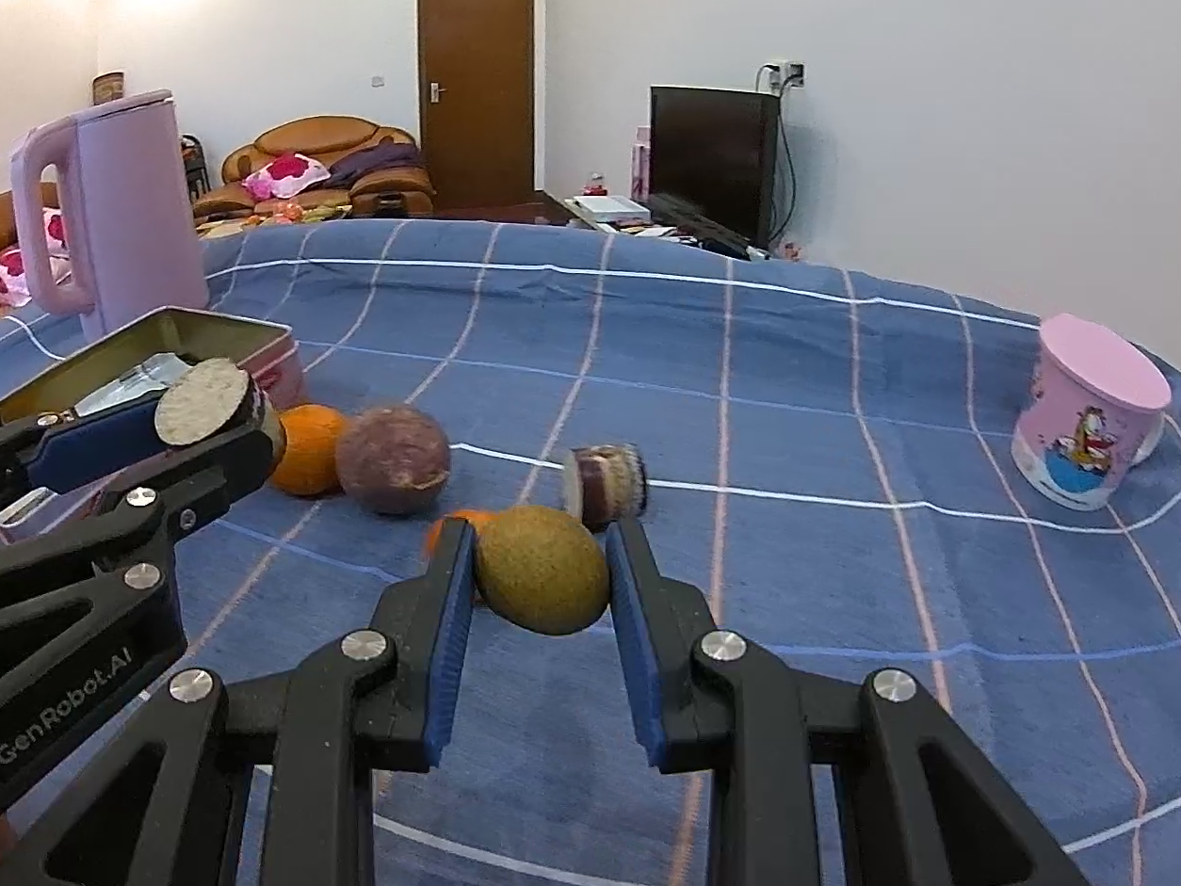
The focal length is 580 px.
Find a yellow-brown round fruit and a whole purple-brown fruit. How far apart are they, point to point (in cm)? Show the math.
Yellow-brown round fruit: at (541, 571), depth ≈ 10.5 cm
Whole purple-brown fruit: at (390, 452), depth ≈ 22.6 cm
Gap across the image ≈ 6.0 cm
Depth gap = 22.6 - 10.5 = 12.1 cm
Distance = √(gap across the image² + depth gap²) = √(6.0² + 12.1²) = 13.5 cm
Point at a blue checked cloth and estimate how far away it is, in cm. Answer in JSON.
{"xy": [819, 422], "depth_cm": 30.9}
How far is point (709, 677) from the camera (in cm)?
7.1
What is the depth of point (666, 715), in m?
0.07
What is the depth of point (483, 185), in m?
4.24
